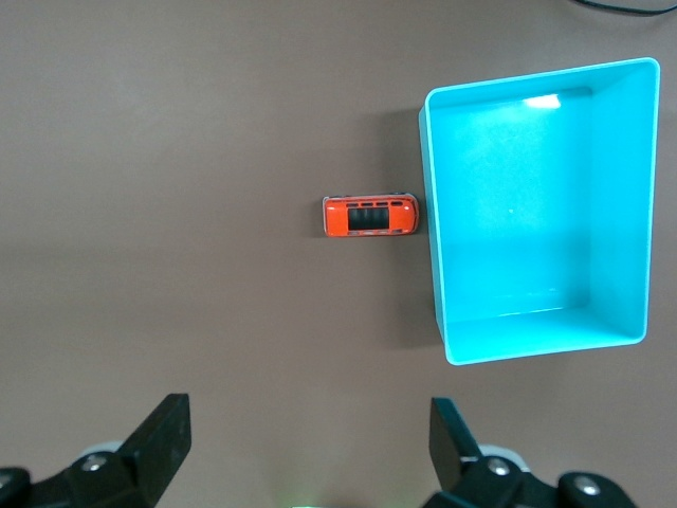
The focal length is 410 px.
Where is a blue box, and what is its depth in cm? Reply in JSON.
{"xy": [540, 161], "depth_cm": 53.7}
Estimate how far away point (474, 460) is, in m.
0.11
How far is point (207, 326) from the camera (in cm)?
59.5
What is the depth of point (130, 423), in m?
0.64
